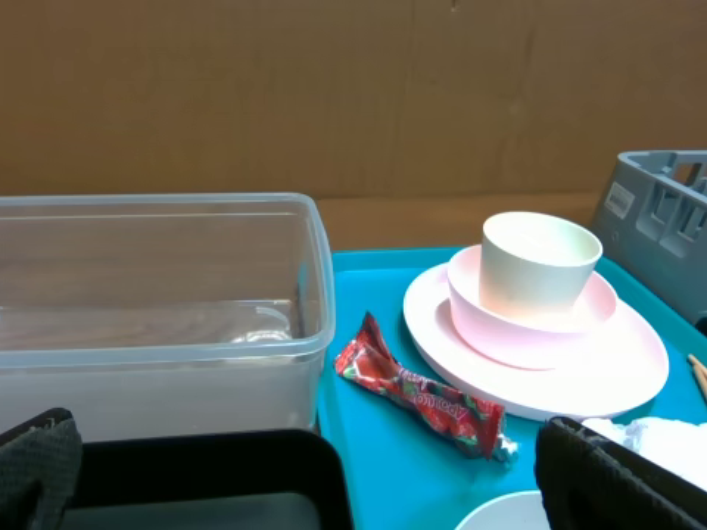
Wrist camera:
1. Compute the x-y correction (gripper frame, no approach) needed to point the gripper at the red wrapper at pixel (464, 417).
Go 3.4 inches right and 4.9 inches down.
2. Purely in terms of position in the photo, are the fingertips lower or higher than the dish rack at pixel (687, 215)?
In the photo, the fingertips appear lower than the dish rack at pixel (687, 215).
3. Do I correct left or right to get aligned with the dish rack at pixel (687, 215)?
My answer: right.
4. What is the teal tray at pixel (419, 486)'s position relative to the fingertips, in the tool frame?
2.4 inches right, 6.1 inches down and 4.5 inches forward.
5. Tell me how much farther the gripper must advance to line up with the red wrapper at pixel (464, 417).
5.3 inches.
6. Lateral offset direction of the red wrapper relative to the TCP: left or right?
Should be right.
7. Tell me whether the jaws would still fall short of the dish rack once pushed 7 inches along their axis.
yes
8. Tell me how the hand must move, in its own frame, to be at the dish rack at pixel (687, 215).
Shift 12.3 inches right, 2.5 inches down and 11.9 inches forward.
